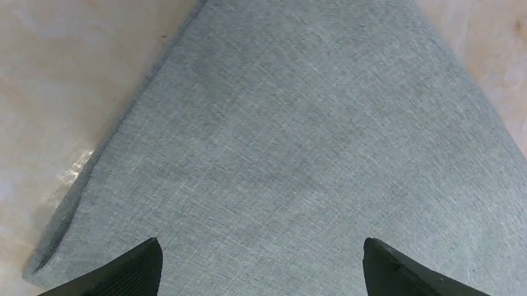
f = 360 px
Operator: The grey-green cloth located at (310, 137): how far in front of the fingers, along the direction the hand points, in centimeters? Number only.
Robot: 8.0
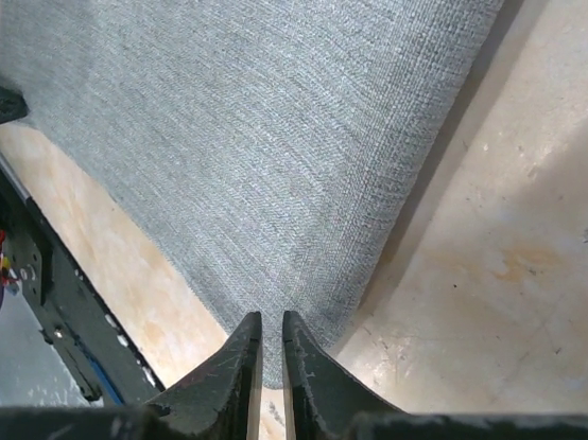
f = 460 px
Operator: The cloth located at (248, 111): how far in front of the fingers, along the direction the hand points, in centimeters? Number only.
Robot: 5.8
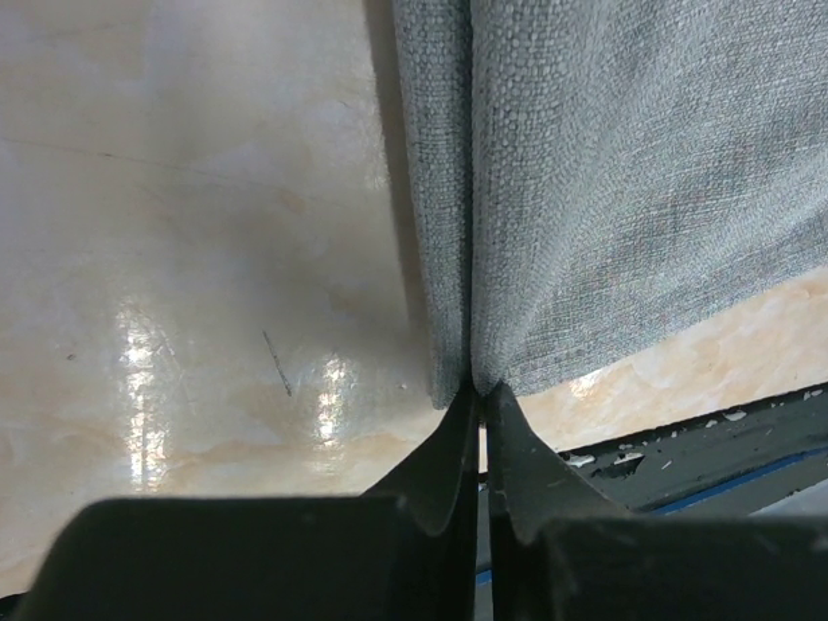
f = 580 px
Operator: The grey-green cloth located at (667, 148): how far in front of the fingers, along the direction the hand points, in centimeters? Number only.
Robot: 3.0
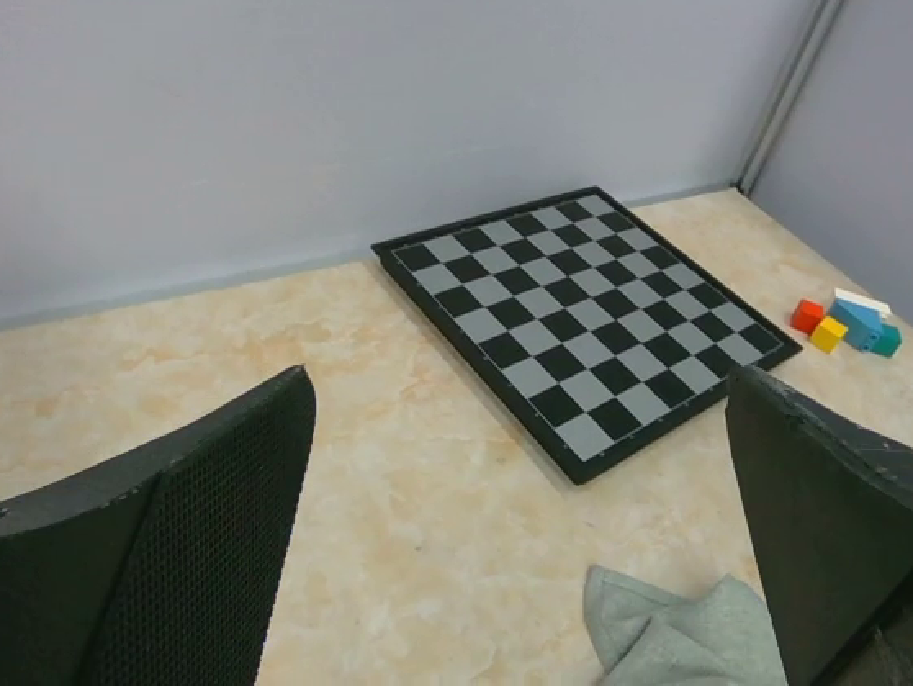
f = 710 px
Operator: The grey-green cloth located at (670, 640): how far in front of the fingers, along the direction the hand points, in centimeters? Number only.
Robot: 3.7
